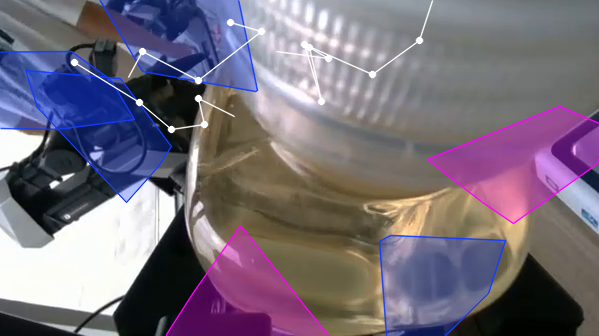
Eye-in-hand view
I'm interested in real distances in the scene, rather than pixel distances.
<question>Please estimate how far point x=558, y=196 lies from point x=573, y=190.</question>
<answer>2.6 cm</answer>
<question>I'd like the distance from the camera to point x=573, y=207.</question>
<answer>31.5 cm</answer>
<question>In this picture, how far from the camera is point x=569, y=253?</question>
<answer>32.8 cm</answer>
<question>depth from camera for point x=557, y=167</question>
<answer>31.9 cm</answer>
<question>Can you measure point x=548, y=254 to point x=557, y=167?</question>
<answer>8.9 cm</answer>
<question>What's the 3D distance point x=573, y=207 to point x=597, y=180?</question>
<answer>3.1 cm</answer>
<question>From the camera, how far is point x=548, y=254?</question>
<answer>33.8 cm</answer>
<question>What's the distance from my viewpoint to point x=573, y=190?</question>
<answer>30.3 cm</answer>
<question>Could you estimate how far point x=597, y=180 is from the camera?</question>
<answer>29.7 cm</answer>
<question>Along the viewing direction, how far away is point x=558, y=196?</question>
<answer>32.8 cm</answer>
